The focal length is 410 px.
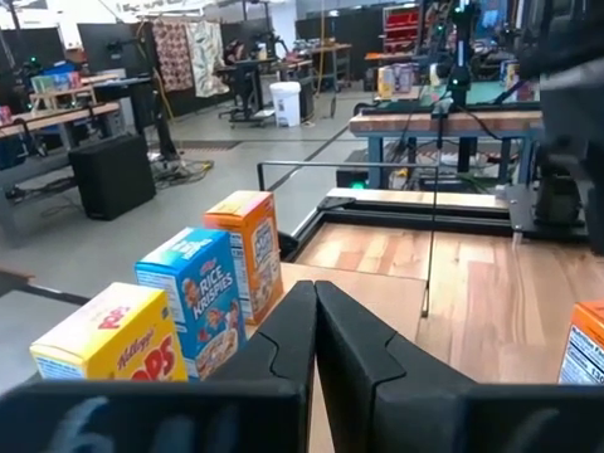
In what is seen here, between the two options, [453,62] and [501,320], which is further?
[453,62]

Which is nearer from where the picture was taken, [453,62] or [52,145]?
[453,62]

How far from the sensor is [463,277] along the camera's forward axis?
0.56 meters

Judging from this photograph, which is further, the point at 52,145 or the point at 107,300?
the point at 52,145

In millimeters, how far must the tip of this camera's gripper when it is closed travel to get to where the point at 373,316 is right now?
29

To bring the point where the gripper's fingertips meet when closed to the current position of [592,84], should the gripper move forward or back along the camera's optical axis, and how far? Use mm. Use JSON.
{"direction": "forward", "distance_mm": 109}

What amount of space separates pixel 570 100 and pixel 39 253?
3.29 m

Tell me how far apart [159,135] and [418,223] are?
4.28 metres

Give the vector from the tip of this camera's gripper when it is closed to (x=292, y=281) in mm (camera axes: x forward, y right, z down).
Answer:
(380, -16, 46)

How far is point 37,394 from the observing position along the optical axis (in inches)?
1.30

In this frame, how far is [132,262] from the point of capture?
8.476 ft

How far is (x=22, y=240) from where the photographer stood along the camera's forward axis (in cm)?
304.8

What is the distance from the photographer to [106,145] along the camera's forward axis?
3.26 m

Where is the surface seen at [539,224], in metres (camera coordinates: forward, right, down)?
(0.631, 0.357, -0.003)

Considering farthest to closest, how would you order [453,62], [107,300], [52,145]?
[52,145] > [453,62] > [107,300]

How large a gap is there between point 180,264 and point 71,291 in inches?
94.50

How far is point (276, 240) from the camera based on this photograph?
1.436ft

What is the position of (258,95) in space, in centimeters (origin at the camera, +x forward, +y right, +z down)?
(610.1, -66.0, -197.3)

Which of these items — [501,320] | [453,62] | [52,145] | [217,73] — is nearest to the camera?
[501,320]

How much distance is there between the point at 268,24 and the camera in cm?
553.8

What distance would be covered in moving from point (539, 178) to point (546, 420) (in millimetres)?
687

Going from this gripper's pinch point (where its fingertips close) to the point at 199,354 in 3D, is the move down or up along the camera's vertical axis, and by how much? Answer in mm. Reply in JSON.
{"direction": "down", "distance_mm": 80}

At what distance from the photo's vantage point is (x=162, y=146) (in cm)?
447.5

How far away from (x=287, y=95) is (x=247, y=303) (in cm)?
572.0

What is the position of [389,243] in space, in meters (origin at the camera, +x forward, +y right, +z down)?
(0.661, 0.139, 0.027)

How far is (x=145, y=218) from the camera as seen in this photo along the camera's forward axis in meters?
3.31

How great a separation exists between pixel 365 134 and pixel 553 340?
1.41 metres
